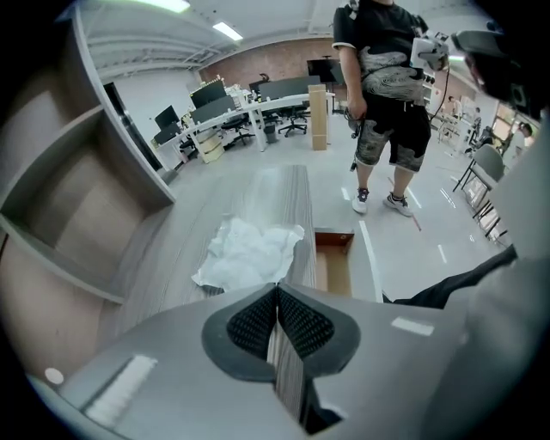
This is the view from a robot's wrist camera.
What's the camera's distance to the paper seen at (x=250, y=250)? 14.4cm
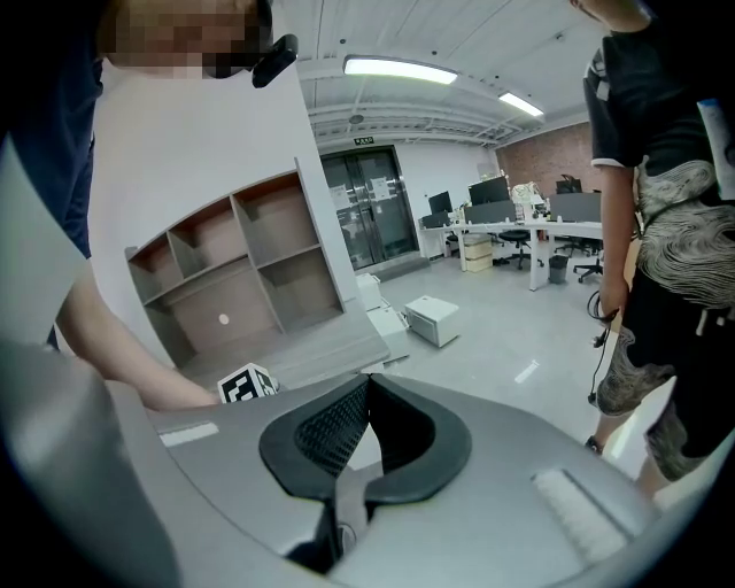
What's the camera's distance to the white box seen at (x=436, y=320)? 121.2cm
